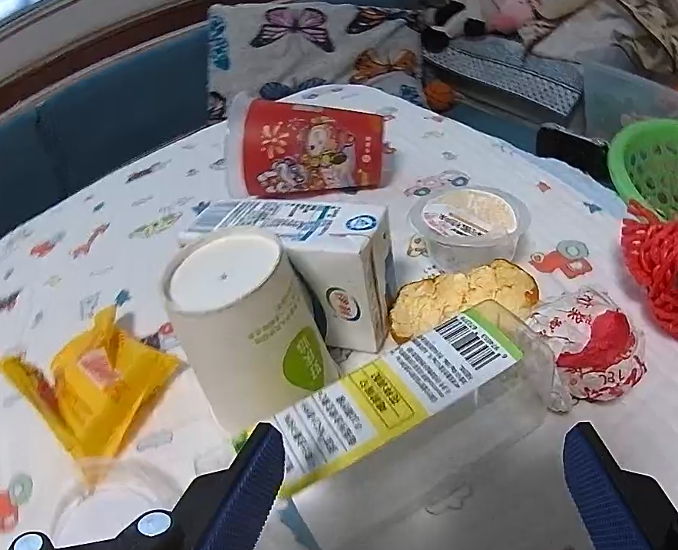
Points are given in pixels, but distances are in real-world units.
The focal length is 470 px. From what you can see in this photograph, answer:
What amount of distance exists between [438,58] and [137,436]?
130.7 centimetres

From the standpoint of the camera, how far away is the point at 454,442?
0.640 ft

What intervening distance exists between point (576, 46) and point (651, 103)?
0.32 m

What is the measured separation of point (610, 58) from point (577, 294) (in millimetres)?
918

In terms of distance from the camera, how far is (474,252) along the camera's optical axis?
249 millimetres

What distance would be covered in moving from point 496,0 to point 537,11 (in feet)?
0.51

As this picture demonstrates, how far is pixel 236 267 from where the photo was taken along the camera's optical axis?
0.19 m

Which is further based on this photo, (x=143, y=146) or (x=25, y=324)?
(x=143, y=146)

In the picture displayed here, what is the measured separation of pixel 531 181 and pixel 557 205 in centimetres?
3.7

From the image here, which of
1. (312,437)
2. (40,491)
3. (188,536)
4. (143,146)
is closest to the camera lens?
(188,536)

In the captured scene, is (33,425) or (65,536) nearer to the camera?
(65,536)

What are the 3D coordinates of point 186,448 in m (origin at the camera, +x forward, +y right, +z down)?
(0.218, -0.079, 0.084)

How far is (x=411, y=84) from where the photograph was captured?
3.872 feet

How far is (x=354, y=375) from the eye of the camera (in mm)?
168

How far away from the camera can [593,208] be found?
0.30 meters

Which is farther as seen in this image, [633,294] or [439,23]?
[439,23]

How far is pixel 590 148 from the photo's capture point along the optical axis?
0.83 m

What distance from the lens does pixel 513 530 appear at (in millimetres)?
157

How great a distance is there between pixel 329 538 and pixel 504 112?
1.19 meters

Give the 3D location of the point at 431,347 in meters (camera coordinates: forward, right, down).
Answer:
(0.170, 0.033, 0.027)

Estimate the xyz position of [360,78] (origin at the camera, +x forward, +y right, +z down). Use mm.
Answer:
(1152, 41, -508)

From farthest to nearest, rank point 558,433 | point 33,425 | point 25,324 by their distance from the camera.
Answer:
1. point 25,324
2. point 33,425
3. point 558,433

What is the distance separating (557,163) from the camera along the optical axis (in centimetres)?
36.4
